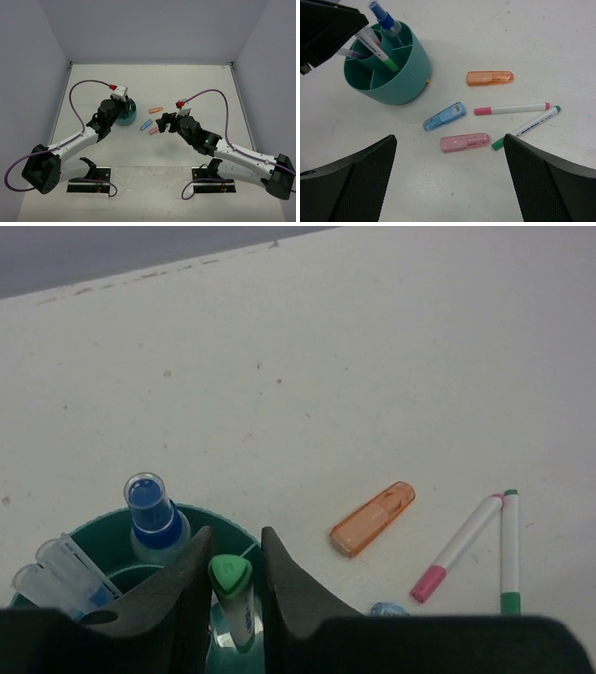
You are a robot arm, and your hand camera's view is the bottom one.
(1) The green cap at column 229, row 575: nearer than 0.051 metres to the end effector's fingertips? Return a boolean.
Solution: true
